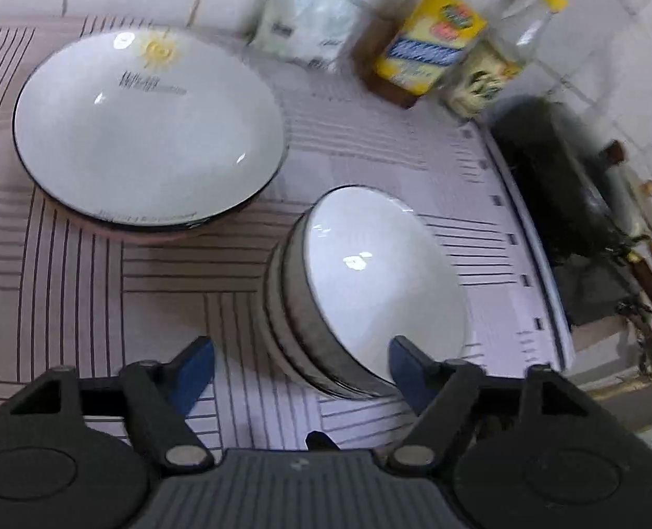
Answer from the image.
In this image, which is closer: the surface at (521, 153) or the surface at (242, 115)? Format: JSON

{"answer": "surface at (242, 115)"}

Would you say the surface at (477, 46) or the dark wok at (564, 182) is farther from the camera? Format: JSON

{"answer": "dark wok at (564, 182)"}

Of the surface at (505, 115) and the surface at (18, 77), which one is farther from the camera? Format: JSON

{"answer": "surface at (505, 115)"}

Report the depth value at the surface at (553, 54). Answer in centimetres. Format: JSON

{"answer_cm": 47.7}

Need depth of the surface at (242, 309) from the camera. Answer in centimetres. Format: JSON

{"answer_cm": 25.9}

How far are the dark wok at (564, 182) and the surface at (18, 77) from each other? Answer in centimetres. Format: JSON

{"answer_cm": 65.7}

